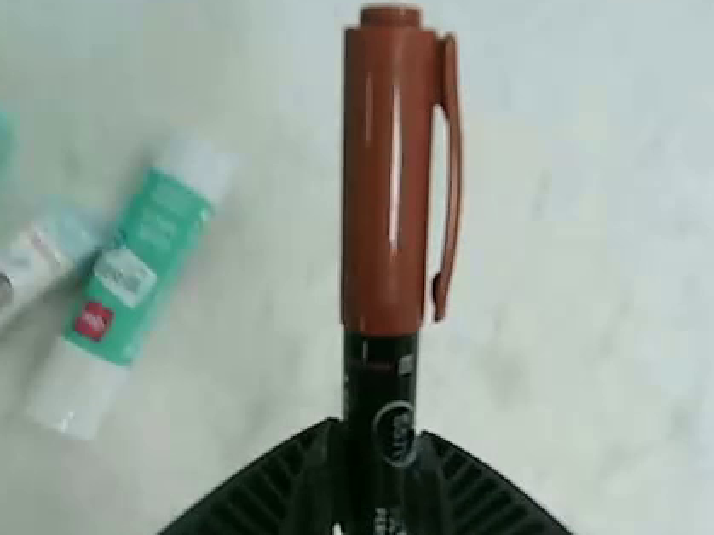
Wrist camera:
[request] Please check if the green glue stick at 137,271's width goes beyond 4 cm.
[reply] No
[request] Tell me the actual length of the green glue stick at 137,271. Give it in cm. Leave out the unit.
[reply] 8.5
